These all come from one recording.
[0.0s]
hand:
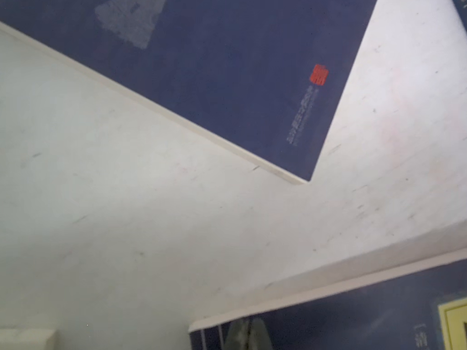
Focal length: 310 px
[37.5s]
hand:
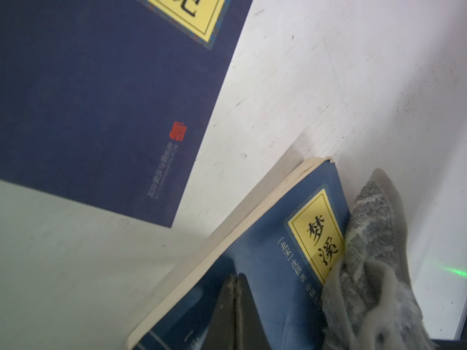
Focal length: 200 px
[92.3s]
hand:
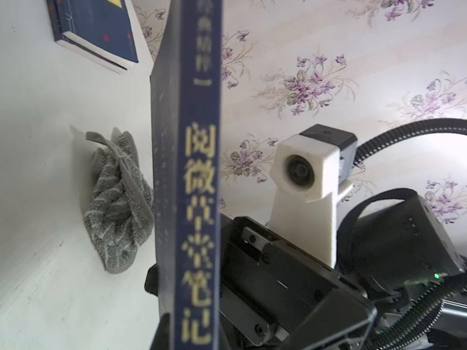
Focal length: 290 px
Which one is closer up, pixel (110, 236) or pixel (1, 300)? Pixel (1, 300).
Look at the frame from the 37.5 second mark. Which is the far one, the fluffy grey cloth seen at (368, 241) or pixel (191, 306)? The fluffy grey cloth seen at (368, 241).
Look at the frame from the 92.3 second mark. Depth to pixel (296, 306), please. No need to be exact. 19 cm.
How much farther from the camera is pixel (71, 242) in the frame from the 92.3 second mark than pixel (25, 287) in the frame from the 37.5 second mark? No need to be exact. 19 cm.
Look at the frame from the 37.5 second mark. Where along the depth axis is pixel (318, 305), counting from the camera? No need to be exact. 12 cm.
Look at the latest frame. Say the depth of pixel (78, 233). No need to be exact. 26 cm.
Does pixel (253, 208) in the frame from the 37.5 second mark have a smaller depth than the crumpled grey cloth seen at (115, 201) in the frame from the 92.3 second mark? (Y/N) Y.
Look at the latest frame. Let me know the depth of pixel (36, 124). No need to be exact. 24 cm.
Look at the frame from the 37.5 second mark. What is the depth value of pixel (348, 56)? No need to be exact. 13 cm.
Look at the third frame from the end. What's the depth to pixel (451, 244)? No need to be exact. 12 cm.
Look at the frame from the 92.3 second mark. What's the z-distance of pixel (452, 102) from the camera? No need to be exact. 66 cm.
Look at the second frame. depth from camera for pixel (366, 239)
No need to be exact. 12 cm.
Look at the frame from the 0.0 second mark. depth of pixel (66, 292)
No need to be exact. 10 cm.
